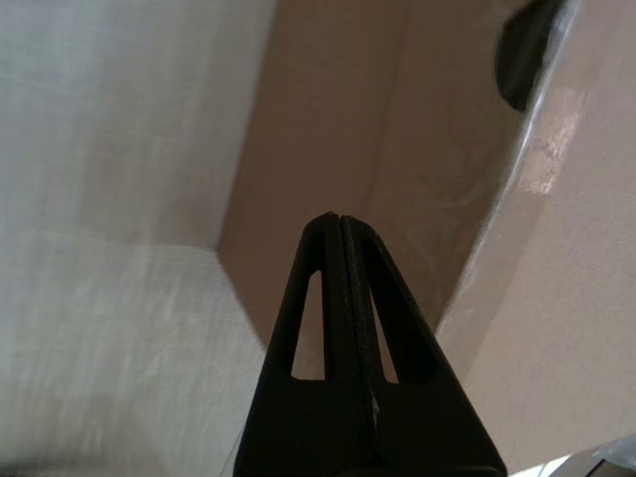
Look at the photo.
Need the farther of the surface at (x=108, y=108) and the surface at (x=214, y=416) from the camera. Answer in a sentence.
That's the surface at (x=214, y=416).

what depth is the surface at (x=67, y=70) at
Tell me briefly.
Somewhere near 210 mm.

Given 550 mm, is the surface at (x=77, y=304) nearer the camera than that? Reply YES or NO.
YES.

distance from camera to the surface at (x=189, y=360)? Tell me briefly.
Approximately 331 mm.

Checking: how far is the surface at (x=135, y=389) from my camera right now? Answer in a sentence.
That's 324 mm.

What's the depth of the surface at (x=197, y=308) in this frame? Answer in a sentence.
The surface at (x=197, y=308) sits about 309 mm away.

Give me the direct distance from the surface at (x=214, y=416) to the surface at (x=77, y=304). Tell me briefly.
156 mm

